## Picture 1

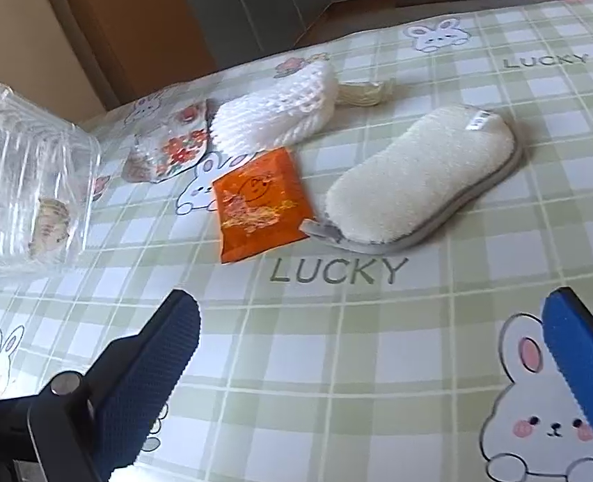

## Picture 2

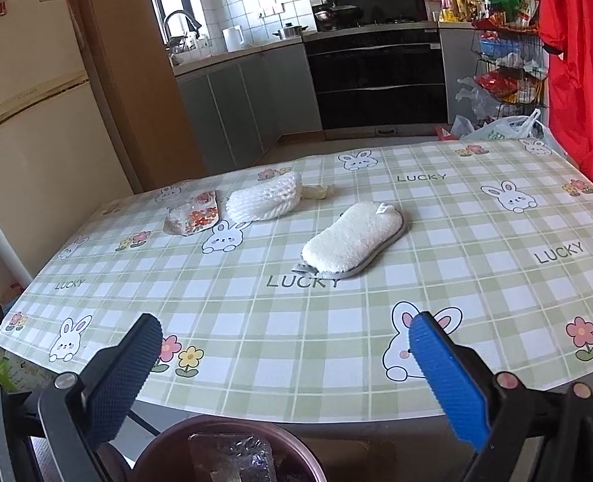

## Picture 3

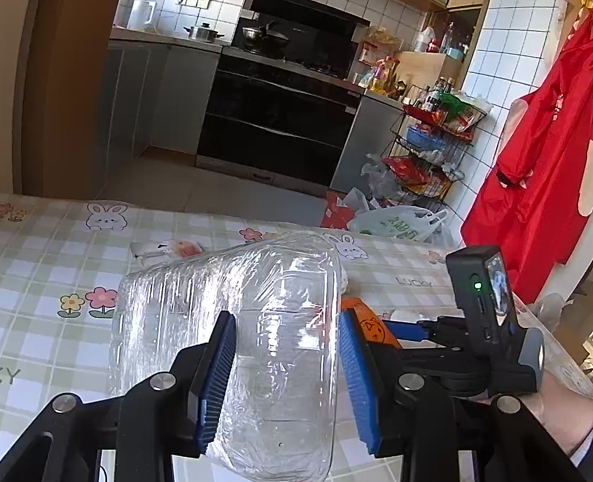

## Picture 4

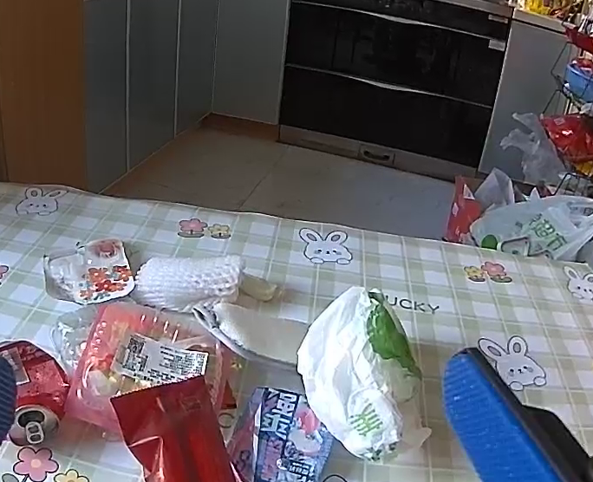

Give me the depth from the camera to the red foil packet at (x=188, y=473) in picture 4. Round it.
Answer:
39 cm.
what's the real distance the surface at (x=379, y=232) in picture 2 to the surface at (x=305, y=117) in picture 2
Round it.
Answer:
198 cm.
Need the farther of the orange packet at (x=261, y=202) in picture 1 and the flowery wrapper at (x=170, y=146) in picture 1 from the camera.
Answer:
The flowery wrapper.
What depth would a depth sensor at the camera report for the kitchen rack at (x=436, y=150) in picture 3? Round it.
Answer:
156 cm.
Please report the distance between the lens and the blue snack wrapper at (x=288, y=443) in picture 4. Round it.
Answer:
46 cm.
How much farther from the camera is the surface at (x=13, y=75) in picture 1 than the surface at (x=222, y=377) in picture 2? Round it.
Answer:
40 cm.
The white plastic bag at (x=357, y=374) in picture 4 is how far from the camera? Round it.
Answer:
45 cm.
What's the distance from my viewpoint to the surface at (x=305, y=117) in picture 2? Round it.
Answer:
216 cm.
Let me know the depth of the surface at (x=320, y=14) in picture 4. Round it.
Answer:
209 cm.
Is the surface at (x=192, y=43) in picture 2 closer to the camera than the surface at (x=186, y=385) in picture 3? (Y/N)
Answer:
N.
